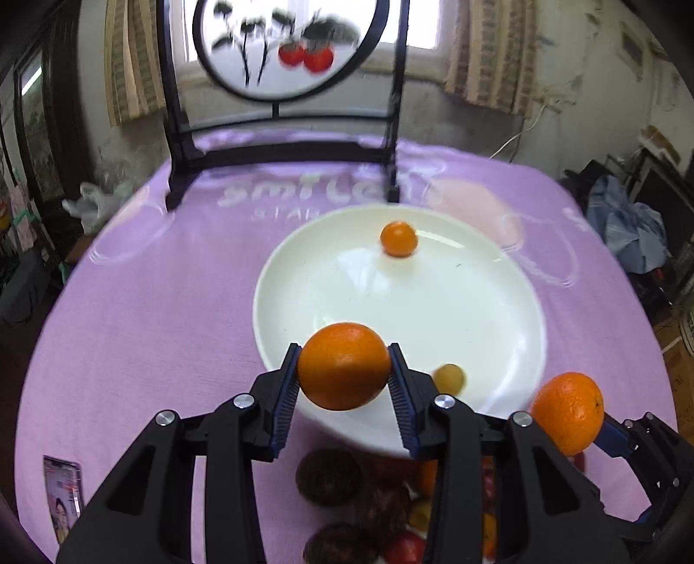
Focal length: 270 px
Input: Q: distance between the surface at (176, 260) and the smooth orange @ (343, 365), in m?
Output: 0.264
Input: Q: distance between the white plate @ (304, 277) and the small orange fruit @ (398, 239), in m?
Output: 0.101
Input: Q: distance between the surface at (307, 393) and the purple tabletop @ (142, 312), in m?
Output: 0.227
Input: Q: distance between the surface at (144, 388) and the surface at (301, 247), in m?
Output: 0.202
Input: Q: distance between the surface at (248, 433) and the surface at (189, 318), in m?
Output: 0.193
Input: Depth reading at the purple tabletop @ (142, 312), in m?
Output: 0.220
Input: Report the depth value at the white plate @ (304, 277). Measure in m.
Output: 0.249
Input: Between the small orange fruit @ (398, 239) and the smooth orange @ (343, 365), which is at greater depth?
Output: small orange fruit
